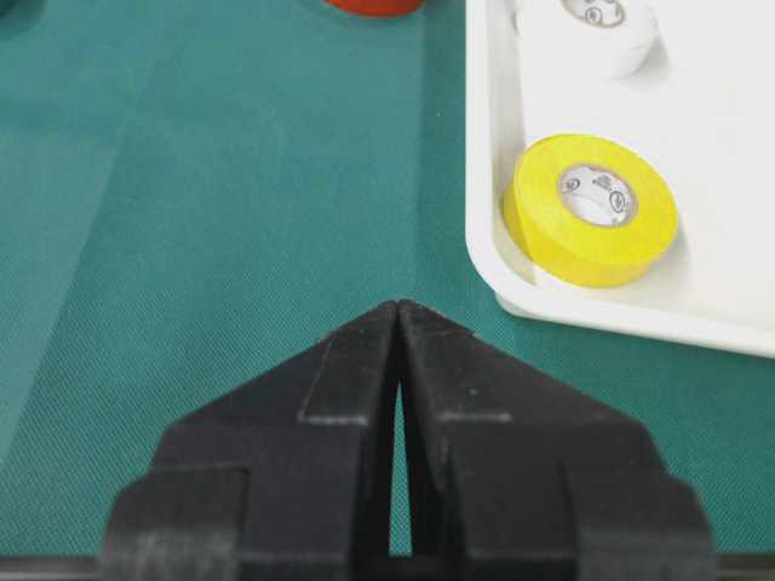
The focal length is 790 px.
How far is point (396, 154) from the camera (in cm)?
36.4
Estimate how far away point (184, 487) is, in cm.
8.0
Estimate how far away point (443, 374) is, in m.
0.11
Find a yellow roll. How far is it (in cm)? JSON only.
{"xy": [590, 210], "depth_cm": 33.8}
